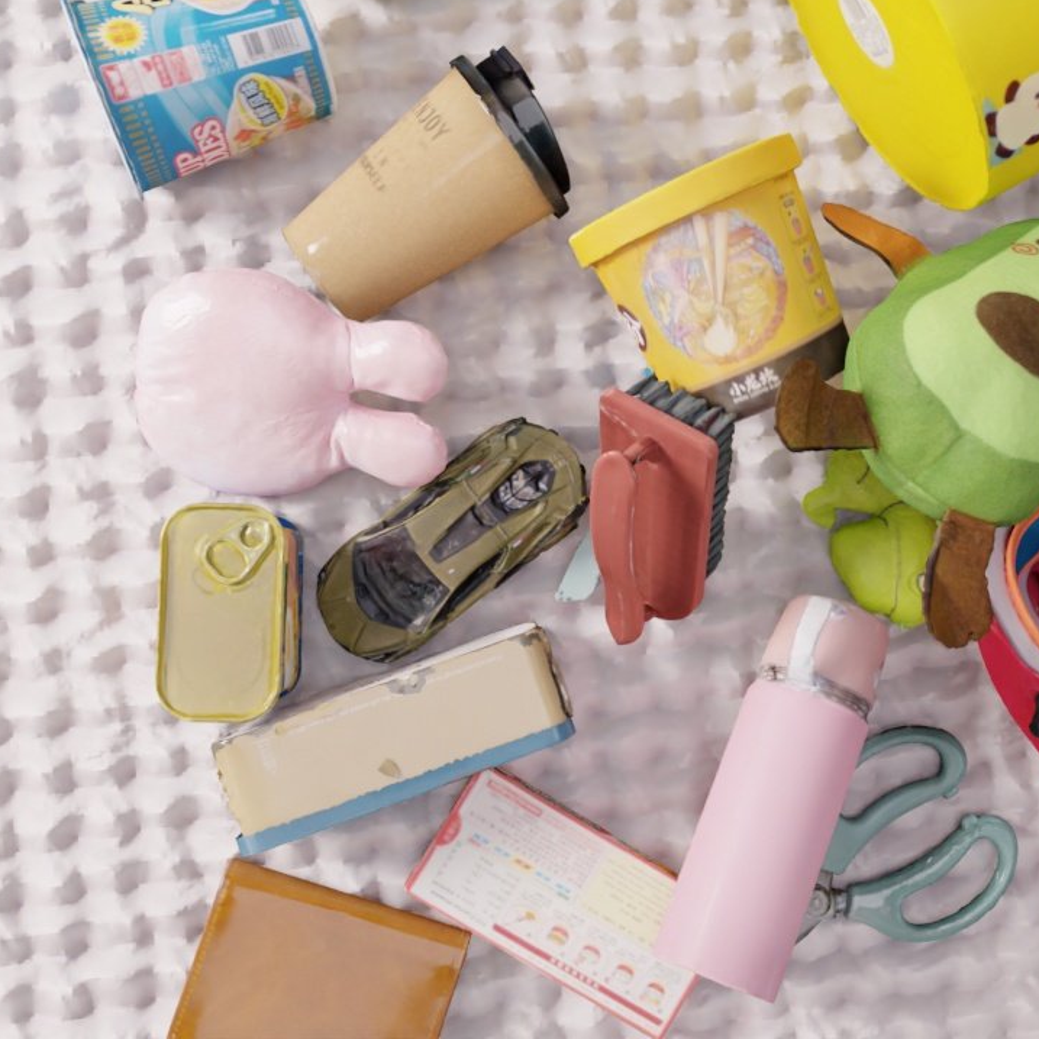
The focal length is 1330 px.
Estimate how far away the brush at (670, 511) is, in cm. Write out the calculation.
Edges: (651, 377), (627, 644)
True span across the view ≈ 13.2 cm
Span in the image = √((651 - 627)² + (644 - 377)²) = 268 px
Distance from the camera = focal length × true span / span in the image = 1330 × 13.2 / 268 = 65.5 cm
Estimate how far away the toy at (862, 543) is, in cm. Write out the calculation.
Edges: (802, 501), (924, 612)
True span across the view ≈ 8.9 cm
Span in the image = √((924 - 802)² + (612 - 501)²) = 165 px
Distance from the camera = focal length × true span / span in the image = 1330 × 8.9 / 165 = 71.7 cm
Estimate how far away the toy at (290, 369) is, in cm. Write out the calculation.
Edges: (133, 377), (447, 377)
True span across the view ≈ 15.6 cm
Span in the image = 447 - 133 = 314 px
Distance from the camera = focal length × true span / span in the image = 1330 × 15.6 / 314 = 66.1 cm
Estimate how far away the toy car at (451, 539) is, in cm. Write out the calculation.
Edges: (329, 632), (573, 448)
True span across the view ≈ 15.9 cm
Span in the image = √((573 - 329)² + (632 - 448)²) = 306 px
Distance from the camera = focal length × true span / span in the image = 1330 × 15.9 / 306 = 69.1 cm
